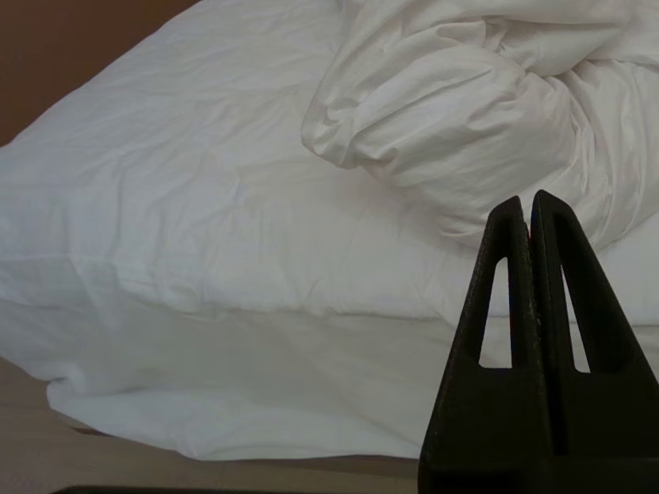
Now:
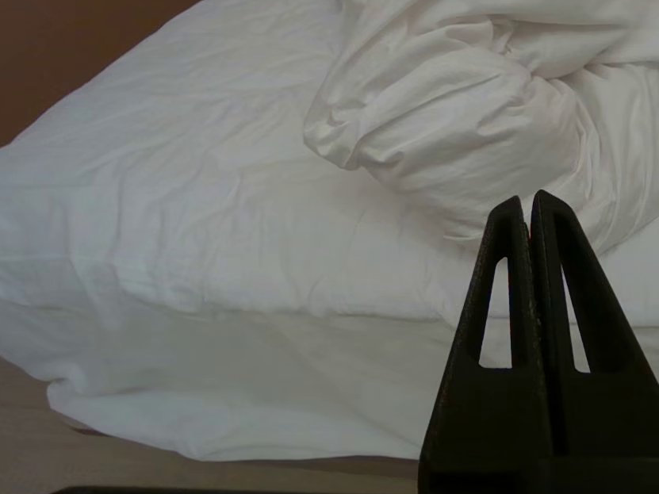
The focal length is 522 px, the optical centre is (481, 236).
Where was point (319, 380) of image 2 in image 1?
[317, 379]
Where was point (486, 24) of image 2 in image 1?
[479, 23]
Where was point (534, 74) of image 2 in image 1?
[528, 71]
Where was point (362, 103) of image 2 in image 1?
[356, 102]
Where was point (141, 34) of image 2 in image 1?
[143, 35]
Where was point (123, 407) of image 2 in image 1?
[123, 406]
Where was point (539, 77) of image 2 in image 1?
[533, 74]
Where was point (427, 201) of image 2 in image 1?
[422, 199]
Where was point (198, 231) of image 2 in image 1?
[196, 231]
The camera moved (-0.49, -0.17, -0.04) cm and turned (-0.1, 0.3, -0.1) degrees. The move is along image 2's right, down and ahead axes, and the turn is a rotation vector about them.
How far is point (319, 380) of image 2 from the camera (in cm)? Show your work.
Same point in image 1: (317, 379)
Lens distortion: small
Corrected for the turn = (317, 379) rotated by (0.1, -0.3, 0.1) degrees = (314, 378)
Disparity in x = 314 - 319 = -5 px, too small to triangulate
Depth ≈ 53.4 cm
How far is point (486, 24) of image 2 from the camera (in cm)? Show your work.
Same point in image 1: (479, 23)
Lens distortion: small
Corrected for the turn = (479, 23) rotated by (0.1, -0.3, 0.1) degrees = (477, 22)
Disparity in x = 477 - 486 = -9 px, too small to triangulate
Depth ≈ 37.8 cm
